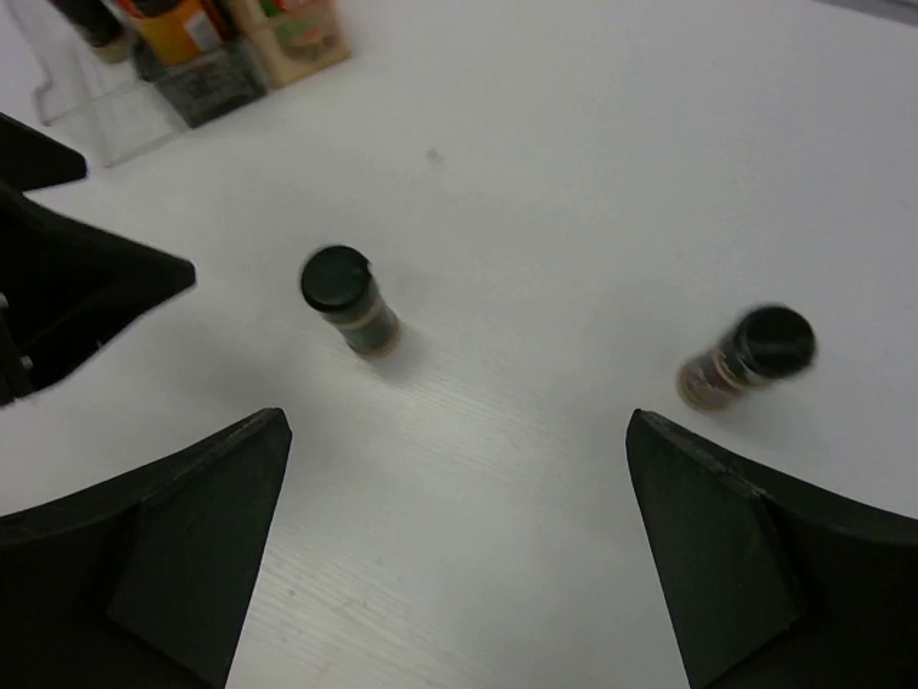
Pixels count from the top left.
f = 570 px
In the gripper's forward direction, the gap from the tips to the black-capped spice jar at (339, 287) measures 5.5 inches.
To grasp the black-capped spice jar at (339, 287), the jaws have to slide left.
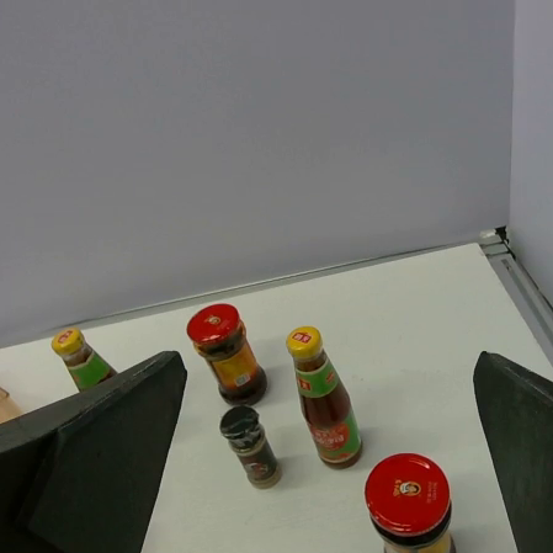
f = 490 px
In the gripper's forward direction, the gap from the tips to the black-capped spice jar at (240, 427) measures 5.4 inches.
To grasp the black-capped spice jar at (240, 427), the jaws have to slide left.
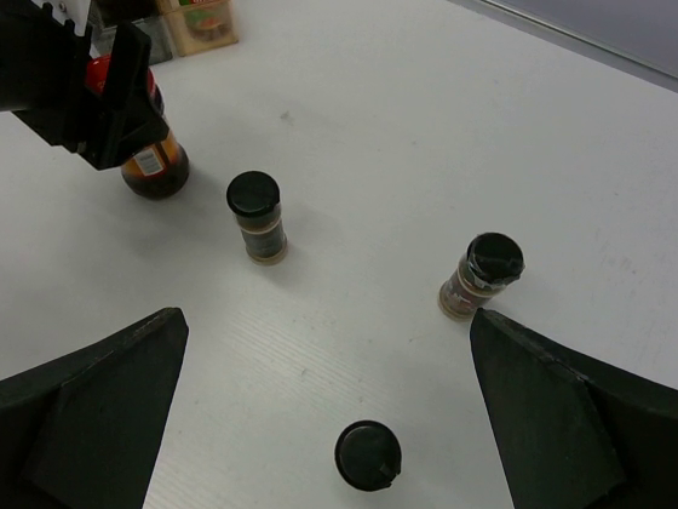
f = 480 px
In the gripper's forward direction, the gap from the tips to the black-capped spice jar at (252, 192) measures 7.5 inches.
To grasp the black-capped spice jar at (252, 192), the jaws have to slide left.
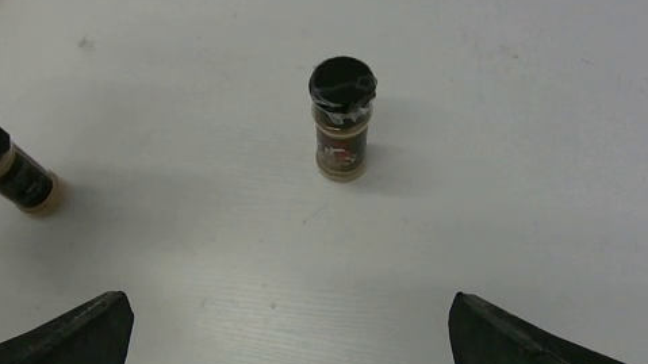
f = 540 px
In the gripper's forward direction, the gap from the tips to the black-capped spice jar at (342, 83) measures 7.7 inches.
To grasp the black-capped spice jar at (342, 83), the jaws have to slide right.
